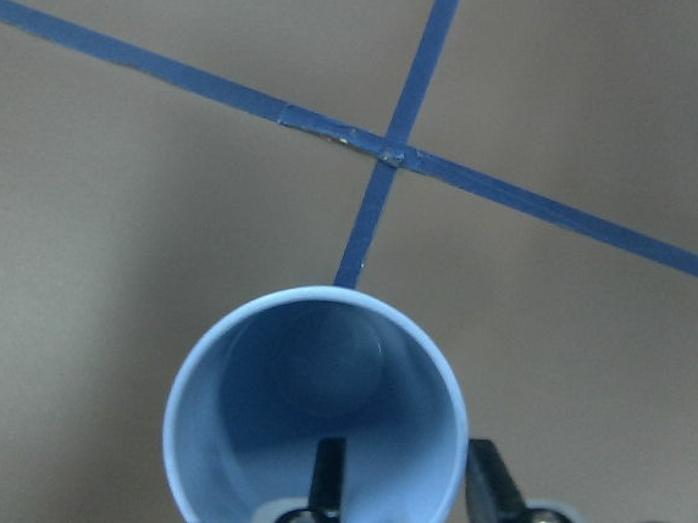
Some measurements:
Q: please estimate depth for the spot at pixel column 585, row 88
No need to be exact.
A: ~0.26 meters
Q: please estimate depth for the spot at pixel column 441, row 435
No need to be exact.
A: ~0.18 meters
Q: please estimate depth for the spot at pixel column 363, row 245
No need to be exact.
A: ~0.25 meters
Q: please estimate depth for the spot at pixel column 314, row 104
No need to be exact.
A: ~0.25 meters
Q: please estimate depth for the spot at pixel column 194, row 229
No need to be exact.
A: ~0.24 meters
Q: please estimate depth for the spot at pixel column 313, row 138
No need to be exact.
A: ~0.25 meters
